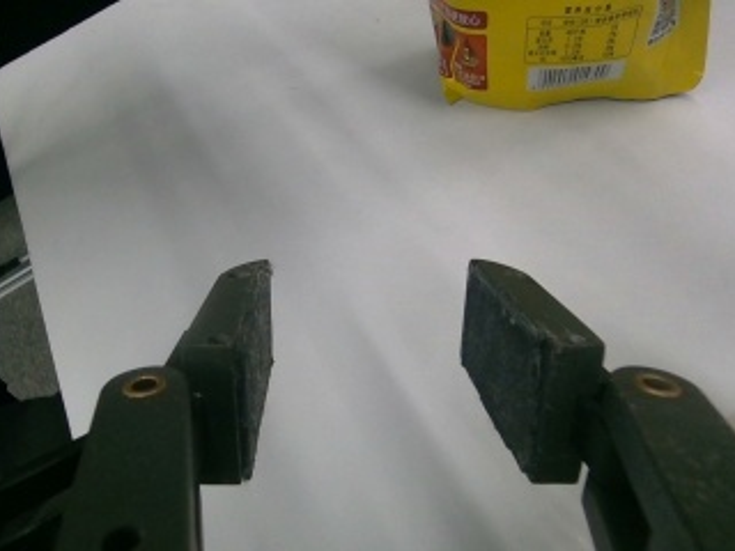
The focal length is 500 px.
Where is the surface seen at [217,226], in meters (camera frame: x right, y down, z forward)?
(-0.069, -0.023, 0.224)

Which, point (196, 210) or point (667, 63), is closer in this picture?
point (667, 63)

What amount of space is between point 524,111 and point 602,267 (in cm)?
8.2

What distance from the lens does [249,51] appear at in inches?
11.25

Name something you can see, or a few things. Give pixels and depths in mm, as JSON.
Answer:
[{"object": "pouch", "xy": [568, 44], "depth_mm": 187}]

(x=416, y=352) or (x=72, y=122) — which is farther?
(x=72, y=122)

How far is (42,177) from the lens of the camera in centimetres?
26.9

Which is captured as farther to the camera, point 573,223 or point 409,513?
point 573,223

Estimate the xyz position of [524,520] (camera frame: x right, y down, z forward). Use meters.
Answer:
(0.044, 0.070, 0.145)

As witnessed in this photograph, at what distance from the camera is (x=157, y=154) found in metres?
0.26

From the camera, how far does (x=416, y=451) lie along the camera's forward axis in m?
0.16

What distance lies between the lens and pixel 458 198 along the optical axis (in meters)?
0.21

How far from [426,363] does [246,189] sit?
0.12 m

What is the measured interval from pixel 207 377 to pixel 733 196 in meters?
0.19

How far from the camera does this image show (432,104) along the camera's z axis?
0.773 feet

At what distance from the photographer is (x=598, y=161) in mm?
202

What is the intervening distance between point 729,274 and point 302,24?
9.61 inches

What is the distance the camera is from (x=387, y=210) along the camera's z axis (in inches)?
8.28
